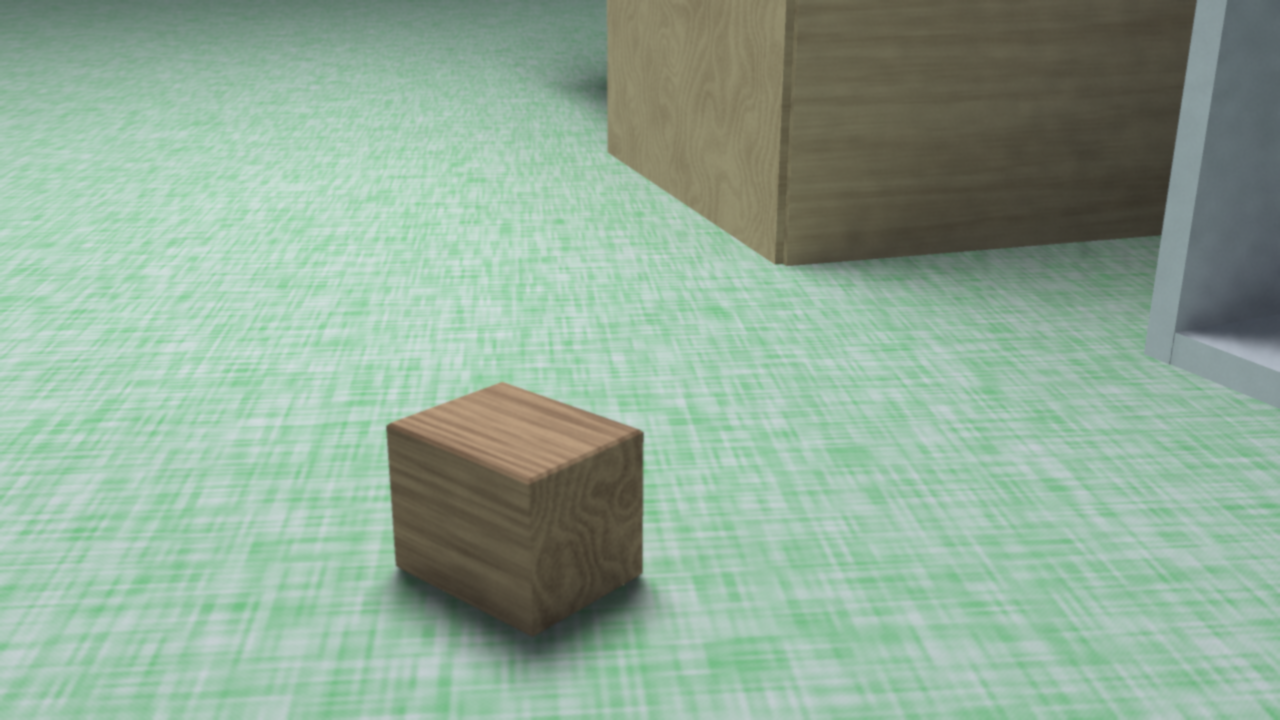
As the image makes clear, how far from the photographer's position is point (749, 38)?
51.5 centimetres

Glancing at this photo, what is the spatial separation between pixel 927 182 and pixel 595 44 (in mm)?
816

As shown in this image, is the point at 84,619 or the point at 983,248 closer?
the point at 84,619

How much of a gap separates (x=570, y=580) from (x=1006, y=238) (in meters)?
0.34

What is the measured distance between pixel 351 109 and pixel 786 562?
678mm

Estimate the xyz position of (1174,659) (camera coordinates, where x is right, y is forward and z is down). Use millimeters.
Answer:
(105, 247, 59)

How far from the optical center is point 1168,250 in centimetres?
39.8

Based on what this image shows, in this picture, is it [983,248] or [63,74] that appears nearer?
[983,248]

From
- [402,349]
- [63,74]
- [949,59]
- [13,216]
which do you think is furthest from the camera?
[63,74]

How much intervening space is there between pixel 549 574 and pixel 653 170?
0.43m

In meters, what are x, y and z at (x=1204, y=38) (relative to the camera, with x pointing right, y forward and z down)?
(0.167, 0.375, -0.095)

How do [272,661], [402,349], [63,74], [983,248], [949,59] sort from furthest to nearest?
[63,74]
[983,248]
[949,59]
[402,349]
[272,661]

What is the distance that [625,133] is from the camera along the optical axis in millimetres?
697

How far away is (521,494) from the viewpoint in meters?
0.24

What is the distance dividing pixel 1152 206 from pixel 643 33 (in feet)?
0.86

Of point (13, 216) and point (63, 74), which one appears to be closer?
point (13, 216)

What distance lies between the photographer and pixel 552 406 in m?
0.28

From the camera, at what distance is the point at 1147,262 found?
1.701 ft

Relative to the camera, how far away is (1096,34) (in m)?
0.52

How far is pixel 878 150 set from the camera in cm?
50.5

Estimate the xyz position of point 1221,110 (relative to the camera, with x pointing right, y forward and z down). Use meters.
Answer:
(0.174, 0.379, -0.075)

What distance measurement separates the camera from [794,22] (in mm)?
480

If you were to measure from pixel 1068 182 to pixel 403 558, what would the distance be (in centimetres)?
37.0
